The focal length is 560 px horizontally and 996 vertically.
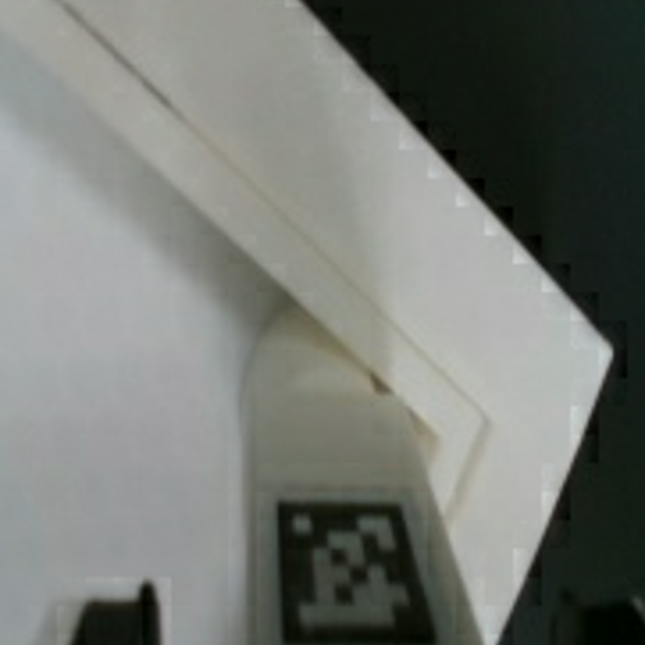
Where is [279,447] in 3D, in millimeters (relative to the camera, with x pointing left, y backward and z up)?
(6, -85, -11)

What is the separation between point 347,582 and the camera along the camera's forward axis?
6.7 cm

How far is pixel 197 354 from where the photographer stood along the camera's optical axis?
0.132m

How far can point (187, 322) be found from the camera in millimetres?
130

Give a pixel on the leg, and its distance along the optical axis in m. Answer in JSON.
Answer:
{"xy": [351, 539], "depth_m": 0.072}

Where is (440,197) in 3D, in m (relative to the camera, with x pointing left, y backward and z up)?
(-0.022, -0.107, 0.013)

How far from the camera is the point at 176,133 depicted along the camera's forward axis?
9.8 centimetres

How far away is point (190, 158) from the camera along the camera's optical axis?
99 mm

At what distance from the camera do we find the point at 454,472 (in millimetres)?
119

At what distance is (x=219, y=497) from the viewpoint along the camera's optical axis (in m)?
0.139

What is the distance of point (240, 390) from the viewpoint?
0.135 metres

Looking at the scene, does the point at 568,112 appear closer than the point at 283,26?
No

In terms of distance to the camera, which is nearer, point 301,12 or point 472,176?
point 301,12

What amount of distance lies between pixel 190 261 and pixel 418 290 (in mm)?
52

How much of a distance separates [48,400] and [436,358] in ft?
0.287

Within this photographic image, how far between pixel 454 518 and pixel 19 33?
0.096 m

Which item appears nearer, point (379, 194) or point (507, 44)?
point (379, 194)
